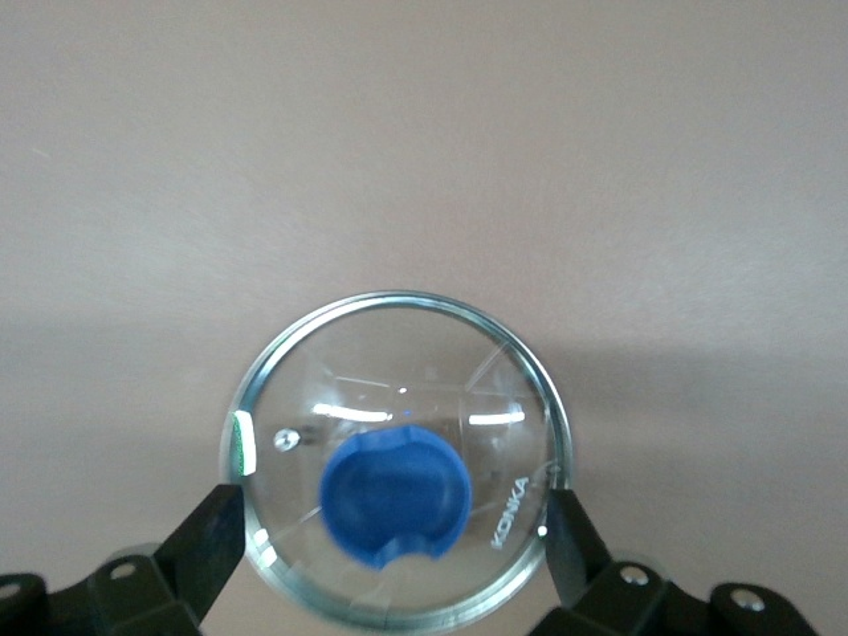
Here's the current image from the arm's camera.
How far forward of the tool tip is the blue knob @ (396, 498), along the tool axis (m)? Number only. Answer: 0.047
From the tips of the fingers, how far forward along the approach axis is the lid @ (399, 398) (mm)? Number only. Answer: 98
